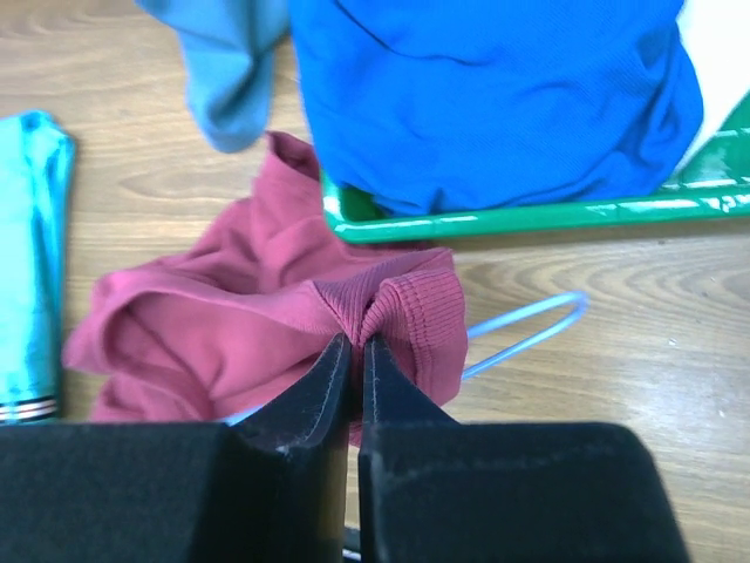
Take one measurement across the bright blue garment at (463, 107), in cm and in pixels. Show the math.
Actual size ≈ 20.2 cm
Opposite edges: (305, 107), (701, 107)
Apparent size = 701 - 305 = 396 px
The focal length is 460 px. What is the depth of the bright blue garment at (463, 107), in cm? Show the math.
Depth = focal length · actual size / apparent size = 460 · 20.2 / 396 = 23.5 cm
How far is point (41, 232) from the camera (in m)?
0.401
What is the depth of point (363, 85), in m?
0.252
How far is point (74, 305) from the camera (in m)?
0.412
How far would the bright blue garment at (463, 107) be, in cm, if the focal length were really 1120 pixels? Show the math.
Depth = focal length · actual size / apparent size = 1120 · 20.2 / 396 = 57.1 cm
